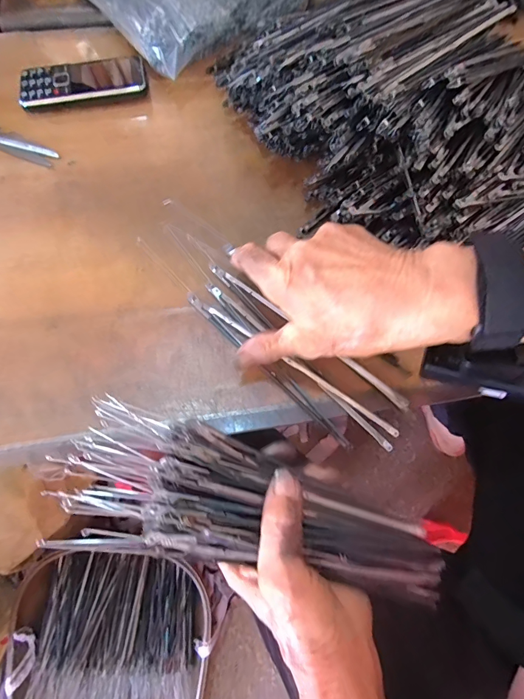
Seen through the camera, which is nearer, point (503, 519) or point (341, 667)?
point (341, 667)

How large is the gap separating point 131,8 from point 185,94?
91 millimetres

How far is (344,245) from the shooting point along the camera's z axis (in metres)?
0.243

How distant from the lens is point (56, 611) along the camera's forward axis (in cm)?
68.5

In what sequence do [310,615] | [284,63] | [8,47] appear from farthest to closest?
[8,47]
[284,63]
[310,615]

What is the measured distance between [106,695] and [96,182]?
798mm

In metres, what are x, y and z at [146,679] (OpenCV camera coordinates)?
(-0.196, 0.559, 0.662)

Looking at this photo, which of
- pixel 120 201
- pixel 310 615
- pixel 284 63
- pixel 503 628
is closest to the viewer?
pixel 310 615

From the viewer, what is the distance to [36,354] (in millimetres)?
304

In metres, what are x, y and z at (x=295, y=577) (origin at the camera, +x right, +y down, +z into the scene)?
(0.018, 0.122, 0.210)

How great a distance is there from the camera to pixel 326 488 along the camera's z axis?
265 mm

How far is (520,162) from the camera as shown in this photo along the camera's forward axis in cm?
32.1

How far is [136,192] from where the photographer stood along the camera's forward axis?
36.5cm

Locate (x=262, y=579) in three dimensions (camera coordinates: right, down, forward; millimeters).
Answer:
(0, 128, 218)

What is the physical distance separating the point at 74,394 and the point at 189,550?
145 mm

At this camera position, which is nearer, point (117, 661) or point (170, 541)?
point (170, 541)

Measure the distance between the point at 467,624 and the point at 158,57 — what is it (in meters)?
0.572

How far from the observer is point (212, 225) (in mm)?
348

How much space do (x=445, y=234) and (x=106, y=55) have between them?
391 mm

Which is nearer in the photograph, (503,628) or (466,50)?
(503,628)

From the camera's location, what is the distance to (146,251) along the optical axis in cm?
33.9

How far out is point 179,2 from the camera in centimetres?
38.6

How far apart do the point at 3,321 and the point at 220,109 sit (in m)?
0.298
